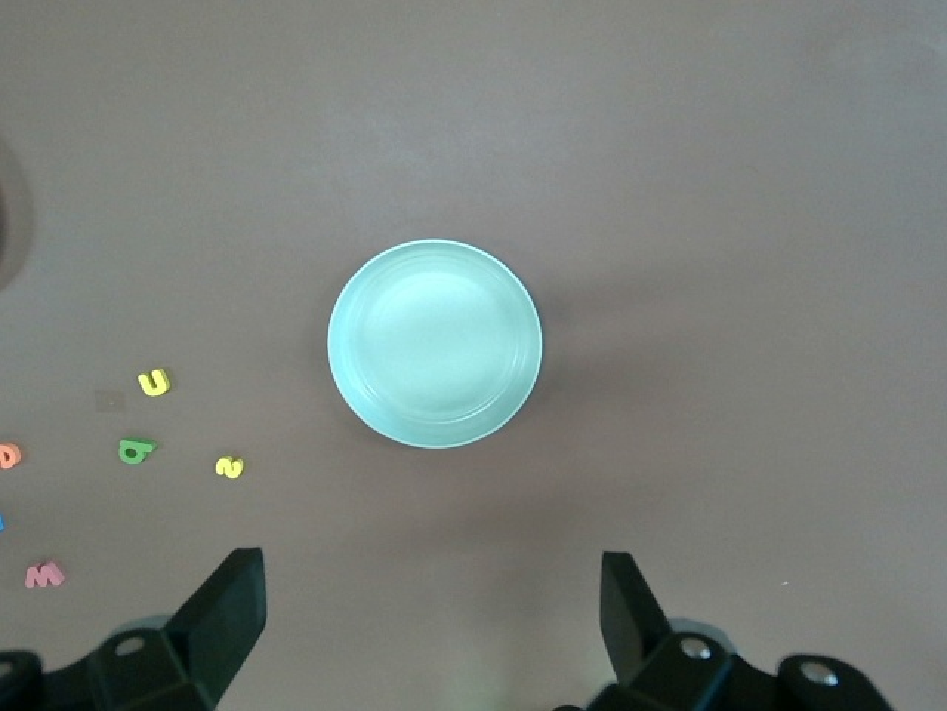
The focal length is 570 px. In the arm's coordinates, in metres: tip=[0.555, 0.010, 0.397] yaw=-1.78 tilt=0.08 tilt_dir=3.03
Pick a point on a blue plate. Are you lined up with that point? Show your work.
Blue plate: at (435, 334)
Where the gripper would land: (458, 337)
Error right in the picture ≈ -0.021 m
Error up in the picture ≈ 0.004 m
Picture right, in the arm's axes = (cos(yaw), sin(yaw)) = (cos(-1.78), sin(-1.78)) = (-0.208, -0.978)
Picture up, in the arm's axes = (-sin(yaw), cos(yaw)) = (0.978, -0.208)
Move = error right × picture right + error up × picture up = -0.021 × (-0.208, -0.978) + 0.004 × (0.978, -0.208) = (0.008, 0.020) m
Target = tip + move = (0.555, 0.010) + (0.008, 0.020) = (0.563, 0.030) m
Distance to move = √(0.008² + 0.020²) = 0.022 m
Lined up (within 0.02 m)? 0.022 ≥ 0.02, so no
